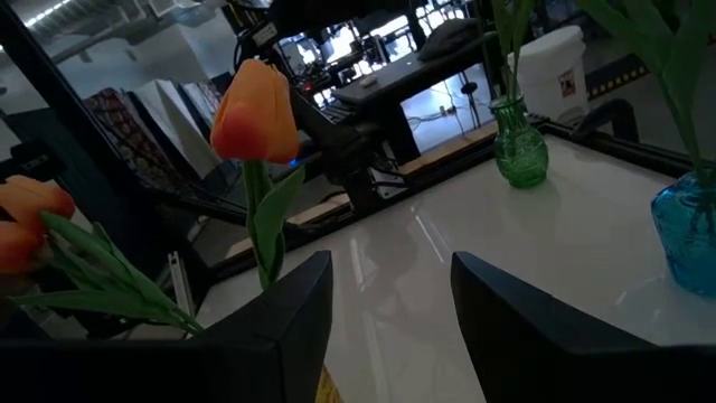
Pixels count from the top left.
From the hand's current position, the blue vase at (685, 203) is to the right.
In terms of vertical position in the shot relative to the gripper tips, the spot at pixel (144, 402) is further down.
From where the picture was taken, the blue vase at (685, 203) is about 28.0 centimeters away.
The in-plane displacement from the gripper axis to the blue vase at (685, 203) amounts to 24.1 centimeters to the right and 4.3 centimeters down.
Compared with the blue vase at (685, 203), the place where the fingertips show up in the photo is lower.
